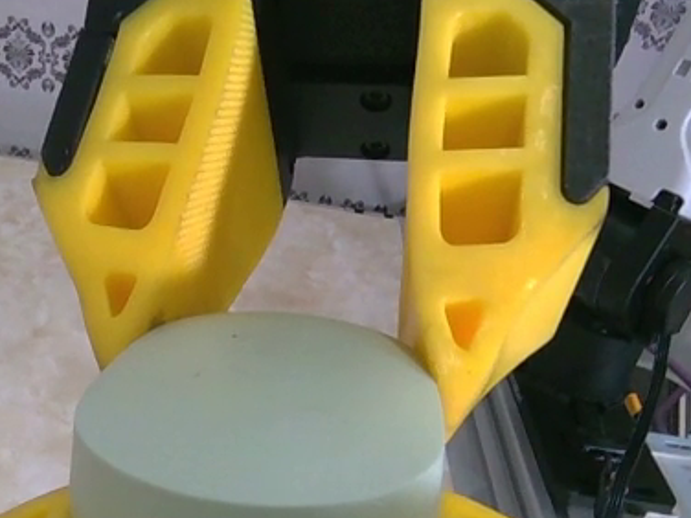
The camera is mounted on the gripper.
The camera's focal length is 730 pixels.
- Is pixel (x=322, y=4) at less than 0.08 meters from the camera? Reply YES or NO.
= NO
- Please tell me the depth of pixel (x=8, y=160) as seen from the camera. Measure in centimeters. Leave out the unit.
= 63
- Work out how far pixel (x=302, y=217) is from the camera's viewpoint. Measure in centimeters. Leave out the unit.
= 65
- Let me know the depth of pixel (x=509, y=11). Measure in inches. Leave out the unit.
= 4
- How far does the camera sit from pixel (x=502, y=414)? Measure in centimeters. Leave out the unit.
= 46
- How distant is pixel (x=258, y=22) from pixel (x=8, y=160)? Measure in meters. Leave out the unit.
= 0.60
